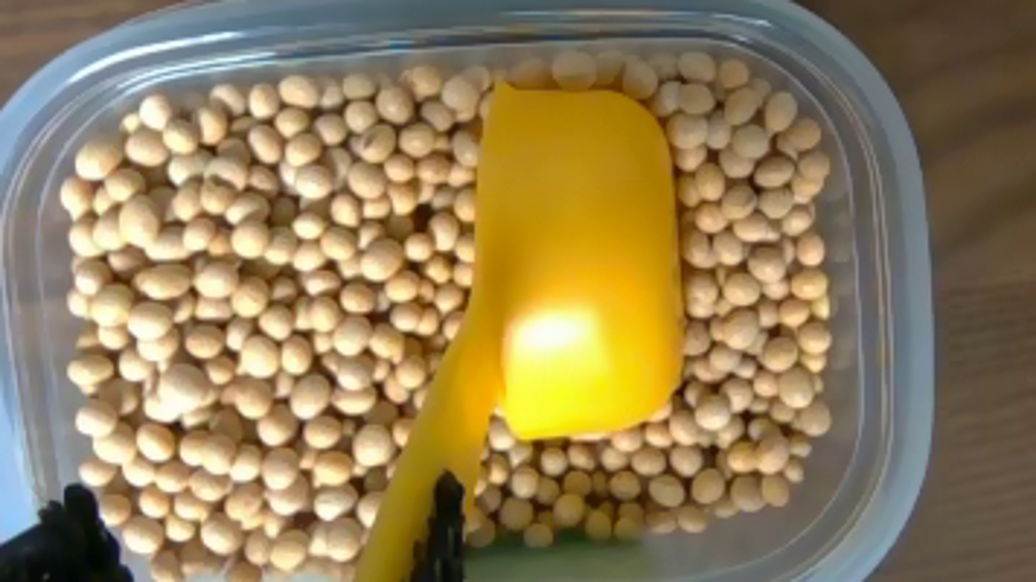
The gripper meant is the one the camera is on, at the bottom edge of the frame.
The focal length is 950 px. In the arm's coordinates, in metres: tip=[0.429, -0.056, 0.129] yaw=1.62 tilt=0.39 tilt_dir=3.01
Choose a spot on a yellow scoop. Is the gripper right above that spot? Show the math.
Yellow scoop: at (566, 344)
Going straight down, the gripper lands at: (541, 421)
Error right in the picture ≈ 0.004 m
Error up in the picture ≈ 0.014 m
Picture right, in the arm's axes = (cos(yaw), sin(yaw)) = (cos(1.62), sin(1.62)) = (-0.049, 0.999)
Picture up, in the arm's axes = (-sin(yaw), cos(yaw)) = (-0.999, -0.049)
Move = error right · picture right + error up · picture up = 0.004 · (-0.049, 0.999) + 0.014 · (-0.999, -0.049) = (-0.014, 0.003) m
Goal = tip + move = (0.429, -0.056) + (-0.014, 0.003) = (0.415, -0.053) m
Distance to move = √((-0.014)² + 0.003²) = 0.014 m
Lined up (within 0.02 m)? 0.014 < 0.02, so yes
